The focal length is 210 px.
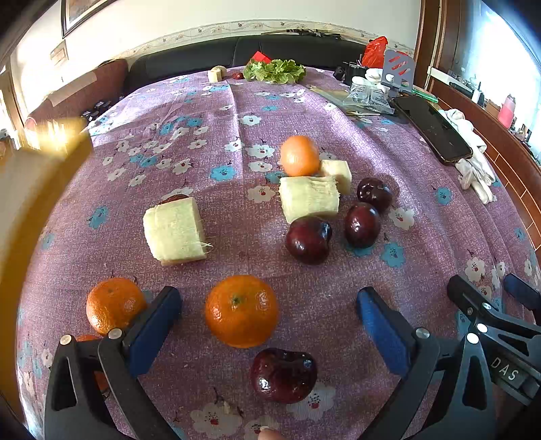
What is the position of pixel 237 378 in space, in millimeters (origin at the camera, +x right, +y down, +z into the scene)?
(-16, 77, 85)

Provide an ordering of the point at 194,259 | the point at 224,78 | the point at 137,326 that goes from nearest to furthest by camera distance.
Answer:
the point at 137,326
the point at 194,259
the point at 224,78

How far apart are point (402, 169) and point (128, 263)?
0.266 metres

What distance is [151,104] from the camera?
318 millimetres

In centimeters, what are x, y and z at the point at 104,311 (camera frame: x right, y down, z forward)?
(-8.3, 4.2, 7.4)

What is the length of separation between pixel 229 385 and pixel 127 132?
1.116ft

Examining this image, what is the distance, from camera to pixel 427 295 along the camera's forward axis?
0.346 ft

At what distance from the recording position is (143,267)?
0.395 ft

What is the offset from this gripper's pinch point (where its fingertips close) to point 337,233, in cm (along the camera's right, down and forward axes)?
(4.6, -3.1, 0.6)

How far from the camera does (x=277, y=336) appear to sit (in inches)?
3.88

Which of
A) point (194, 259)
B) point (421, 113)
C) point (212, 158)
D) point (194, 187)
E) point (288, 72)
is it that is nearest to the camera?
point (194, 259)

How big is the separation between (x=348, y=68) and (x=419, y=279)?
463 mm

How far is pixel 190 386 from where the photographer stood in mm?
80

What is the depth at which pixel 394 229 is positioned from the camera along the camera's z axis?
137mm

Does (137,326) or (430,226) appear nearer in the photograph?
(137,326)

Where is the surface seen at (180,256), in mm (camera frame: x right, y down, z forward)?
(-50, 16, 109)

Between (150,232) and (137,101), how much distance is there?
455 mm

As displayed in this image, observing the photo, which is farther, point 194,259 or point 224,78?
point 224,78

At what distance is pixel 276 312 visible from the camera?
0.297ft

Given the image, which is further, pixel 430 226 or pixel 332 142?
pixel 332 142

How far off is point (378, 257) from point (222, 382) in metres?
0.121

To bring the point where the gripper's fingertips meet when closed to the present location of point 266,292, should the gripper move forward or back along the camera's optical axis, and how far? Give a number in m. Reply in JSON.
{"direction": "back", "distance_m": 0.039}

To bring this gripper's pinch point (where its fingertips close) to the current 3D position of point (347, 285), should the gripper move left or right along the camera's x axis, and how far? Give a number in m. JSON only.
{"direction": "right", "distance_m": 0.047}

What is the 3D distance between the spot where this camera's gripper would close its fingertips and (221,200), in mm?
70

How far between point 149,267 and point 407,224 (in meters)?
0.194

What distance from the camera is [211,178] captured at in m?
0.170

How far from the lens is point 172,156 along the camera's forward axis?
0.191 metres
